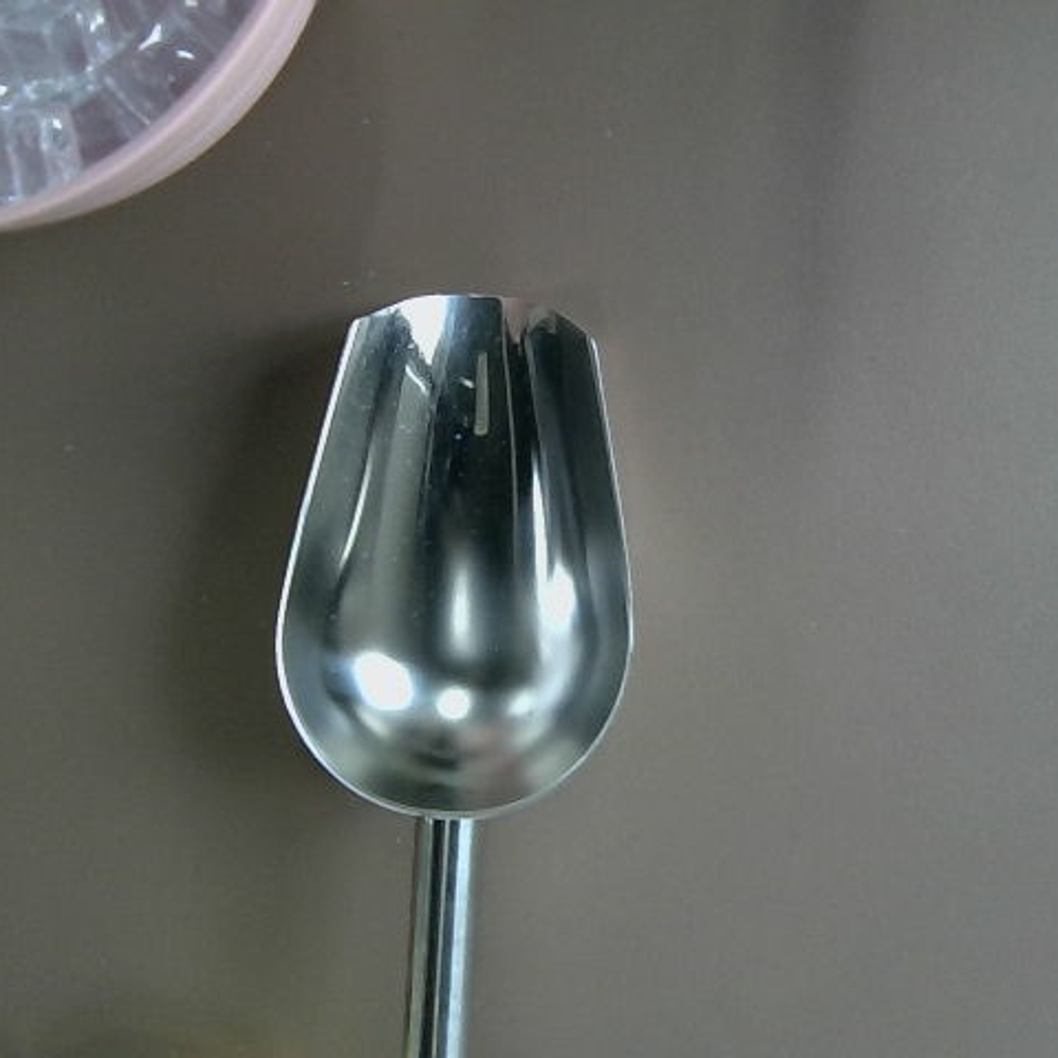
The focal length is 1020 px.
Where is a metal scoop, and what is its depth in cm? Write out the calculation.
Pixel: (455, 633)
Endpoints: (279, 638), (612, 712)
Apparent span = sqrt((612 - 279)**2 + (712 - 638)**2) = 341 px
Real span ~ 9.4 cm
Depth = focal length * real span / apparent span = 1020 * 9.4 / 341 = 28.1 cm
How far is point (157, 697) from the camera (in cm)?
32.5
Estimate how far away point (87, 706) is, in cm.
32.5
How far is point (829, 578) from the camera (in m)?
0.32
